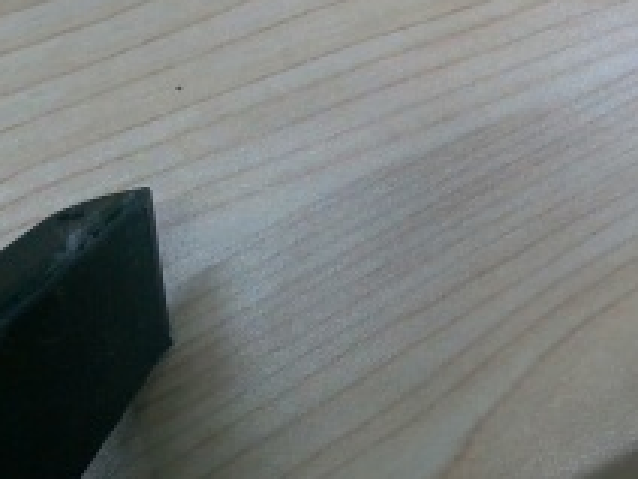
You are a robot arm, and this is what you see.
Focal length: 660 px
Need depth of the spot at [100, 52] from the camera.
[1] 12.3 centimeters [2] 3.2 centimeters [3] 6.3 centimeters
[1] 12.3 centimeters
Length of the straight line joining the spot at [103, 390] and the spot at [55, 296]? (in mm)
14 millimeters
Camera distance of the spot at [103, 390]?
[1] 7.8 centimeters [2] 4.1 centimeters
[1] 7.8 centimeters
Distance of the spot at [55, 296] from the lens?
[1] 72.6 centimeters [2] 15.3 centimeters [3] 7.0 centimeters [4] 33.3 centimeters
[3] 7.0 centimeters
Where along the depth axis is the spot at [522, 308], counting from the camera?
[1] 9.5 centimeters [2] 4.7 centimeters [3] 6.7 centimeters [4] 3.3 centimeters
[1] 9.5 centimeters
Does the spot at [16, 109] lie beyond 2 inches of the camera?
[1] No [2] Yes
[2] Yes
